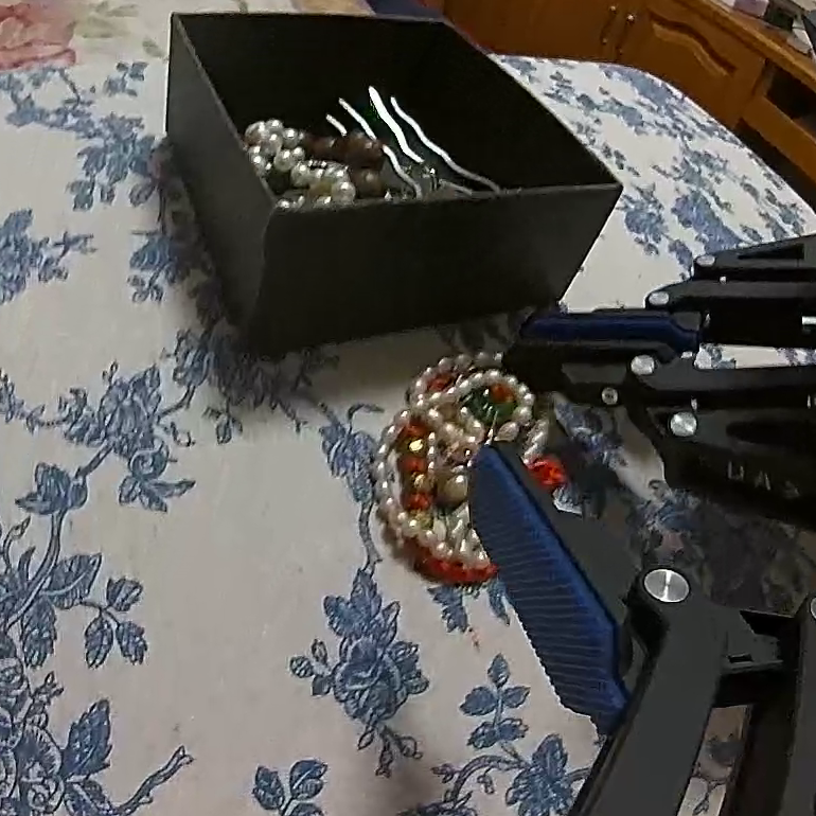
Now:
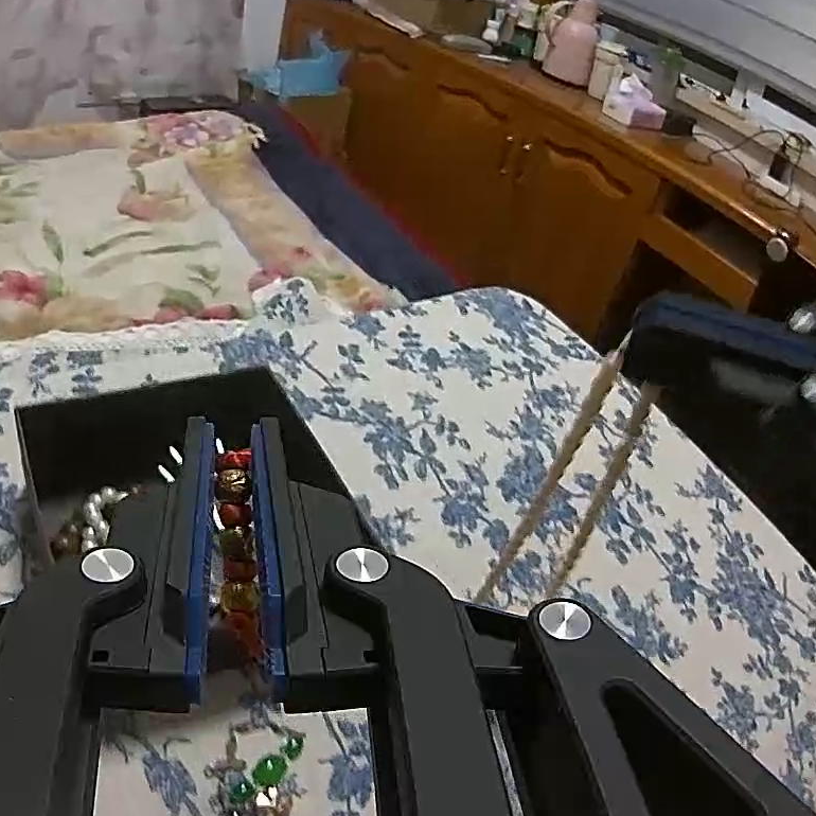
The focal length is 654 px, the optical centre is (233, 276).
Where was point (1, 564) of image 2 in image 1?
[133, 204]
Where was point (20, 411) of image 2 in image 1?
[178, 19]
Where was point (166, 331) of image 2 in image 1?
hidden
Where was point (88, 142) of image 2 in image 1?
out of view
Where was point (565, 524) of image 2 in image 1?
hidden
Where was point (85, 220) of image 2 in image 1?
hidden
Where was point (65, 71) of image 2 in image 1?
out of view
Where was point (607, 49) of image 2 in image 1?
out of view
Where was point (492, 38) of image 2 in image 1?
out of view
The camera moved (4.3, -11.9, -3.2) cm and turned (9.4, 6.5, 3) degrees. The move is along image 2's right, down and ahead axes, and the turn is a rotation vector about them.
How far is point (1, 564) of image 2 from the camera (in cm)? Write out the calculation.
Match in image 1: (133, 204)
Lens distortion: too large to triangulate
Depth by eye ≈ 27.1 cm
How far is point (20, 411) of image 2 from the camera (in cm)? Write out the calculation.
Match in image 1: (178, 19)
Lens distortion: too large to triangulate
Depth by eye ≈ 28.1 cm
